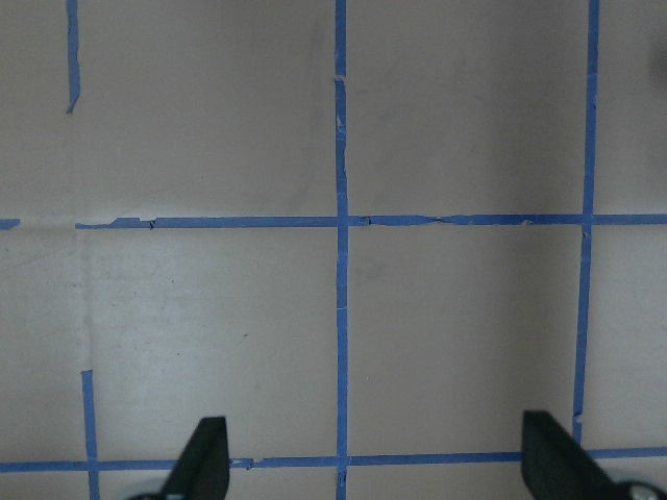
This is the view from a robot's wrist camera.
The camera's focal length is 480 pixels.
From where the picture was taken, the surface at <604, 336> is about 48.0 centimetres away.
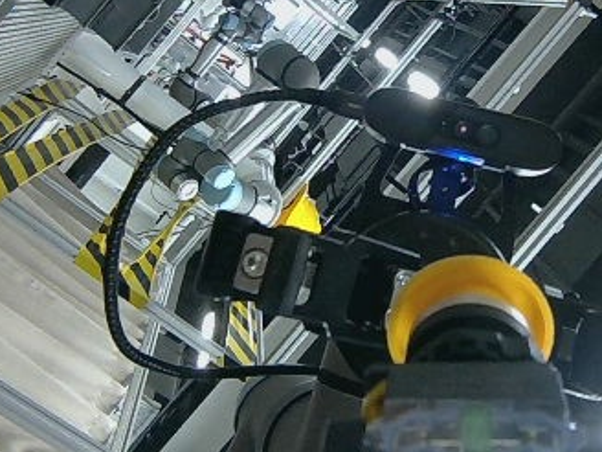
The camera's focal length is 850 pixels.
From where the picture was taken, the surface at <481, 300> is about 18.4 centimetres away.
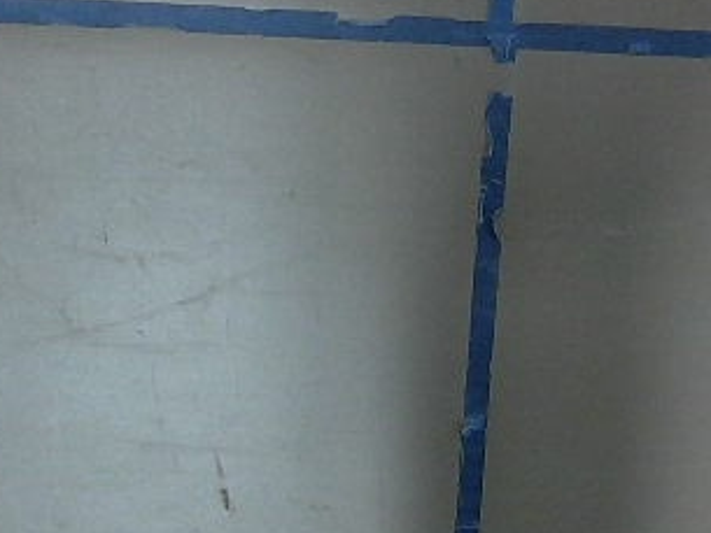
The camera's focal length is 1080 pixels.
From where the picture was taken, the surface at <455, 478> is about 44.8 centimetres away.
